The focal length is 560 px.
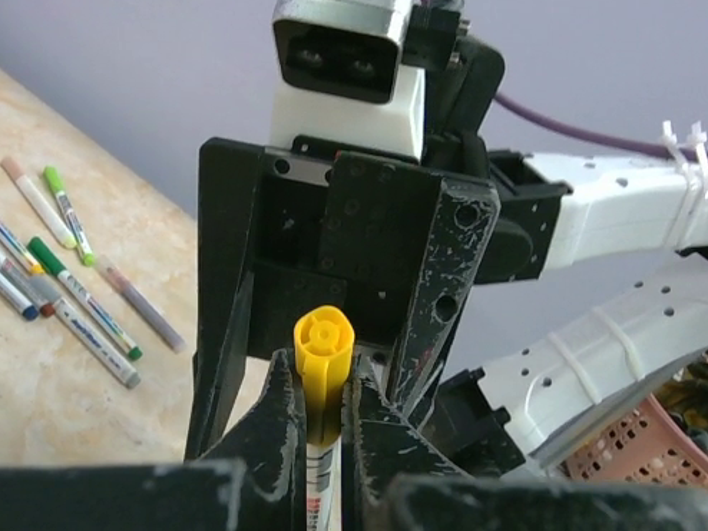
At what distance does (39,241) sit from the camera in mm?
466

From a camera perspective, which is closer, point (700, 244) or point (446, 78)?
point (446, 78)

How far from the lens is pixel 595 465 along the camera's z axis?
0.824m

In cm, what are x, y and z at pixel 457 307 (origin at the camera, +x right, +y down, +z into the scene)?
(3.7, 1.5, 20.0)

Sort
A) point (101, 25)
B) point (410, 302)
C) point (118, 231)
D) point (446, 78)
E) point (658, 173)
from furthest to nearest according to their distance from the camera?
point (101, 25) > point (118, 231) > point (658, 173) > point (446, 78) > point (410, 302)

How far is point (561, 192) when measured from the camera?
31.5 cm

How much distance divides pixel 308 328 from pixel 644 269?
71.9 centimetres

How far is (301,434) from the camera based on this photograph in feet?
0.290

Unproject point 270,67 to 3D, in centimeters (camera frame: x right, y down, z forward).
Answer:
(-10.3, -24.2, 69.3)

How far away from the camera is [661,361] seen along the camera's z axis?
427mm

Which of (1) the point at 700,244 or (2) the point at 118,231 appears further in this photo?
(2) the point at 118,231

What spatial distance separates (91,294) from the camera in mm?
475

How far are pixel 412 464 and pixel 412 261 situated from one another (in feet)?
0.476

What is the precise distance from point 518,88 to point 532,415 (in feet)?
1.321

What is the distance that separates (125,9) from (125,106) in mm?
116

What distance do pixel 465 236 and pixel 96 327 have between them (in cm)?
35.9

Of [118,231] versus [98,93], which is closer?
[118,231]

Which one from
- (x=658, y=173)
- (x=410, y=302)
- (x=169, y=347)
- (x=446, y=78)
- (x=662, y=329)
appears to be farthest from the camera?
(x=169, y=347)

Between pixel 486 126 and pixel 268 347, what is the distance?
20.00 inches

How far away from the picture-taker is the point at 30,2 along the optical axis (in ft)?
2.298

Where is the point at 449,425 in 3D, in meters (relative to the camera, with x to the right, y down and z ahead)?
(0.076, 0.129, 0.449)

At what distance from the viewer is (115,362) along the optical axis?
423mm

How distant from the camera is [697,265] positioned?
17.03 inches
